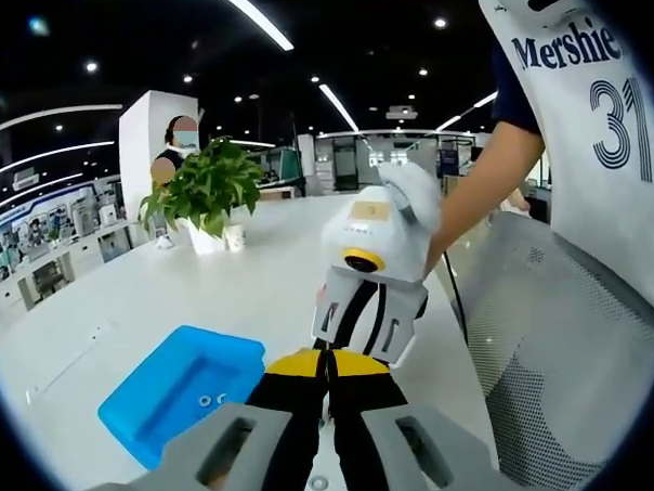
In this image, the depth of the table @ (x=245, y=300) is roughly 38cm.
The distance between the lens and pixel (x=258, y=233) is 84cm.
As for pixel (x=508, y=273) and pixel (x=335, y=94), the farther away is pixel (x=335, y=94).
The depth gap between pixel (x=295, y=350) and the farther pixel (x=280, y=139) is 146cm.
